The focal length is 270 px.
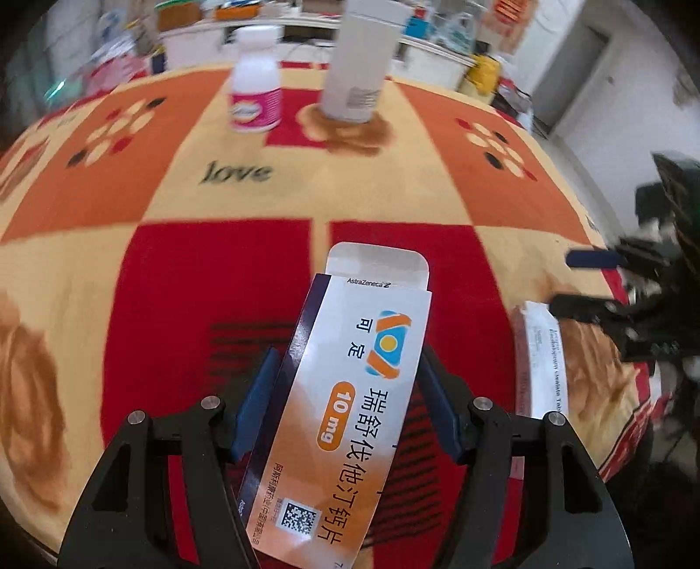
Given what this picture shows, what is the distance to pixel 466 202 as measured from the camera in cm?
22.5

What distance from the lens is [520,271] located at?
0.658 ft

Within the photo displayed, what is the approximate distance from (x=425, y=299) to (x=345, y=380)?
50 millimetres

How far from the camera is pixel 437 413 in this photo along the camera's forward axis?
0.275ft

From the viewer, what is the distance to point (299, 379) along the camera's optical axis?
3.92 inches

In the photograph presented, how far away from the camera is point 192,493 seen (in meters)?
0.040

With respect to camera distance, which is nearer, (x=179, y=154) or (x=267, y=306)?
(x=267, y=306)

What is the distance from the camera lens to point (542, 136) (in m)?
2.193

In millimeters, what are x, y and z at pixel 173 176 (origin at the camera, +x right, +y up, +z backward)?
(-142, 90, -173)

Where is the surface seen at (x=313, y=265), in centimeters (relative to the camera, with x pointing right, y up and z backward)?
(-2.0, 1.3, -16.3)

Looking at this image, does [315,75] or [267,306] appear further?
[315,75]

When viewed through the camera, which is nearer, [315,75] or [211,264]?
[211,264]

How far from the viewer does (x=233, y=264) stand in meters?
0.151

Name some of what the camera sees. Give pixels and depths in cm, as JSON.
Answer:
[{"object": "chequered tablecloth", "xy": [174, 306], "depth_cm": 13.1}]

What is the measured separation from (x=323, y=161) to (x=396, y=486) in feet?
0.777

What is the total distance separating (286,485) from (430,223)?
195mm

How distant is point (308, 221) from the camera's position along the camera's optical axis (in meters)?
0.177

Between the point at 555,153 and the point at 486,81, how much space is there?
1.633 metres
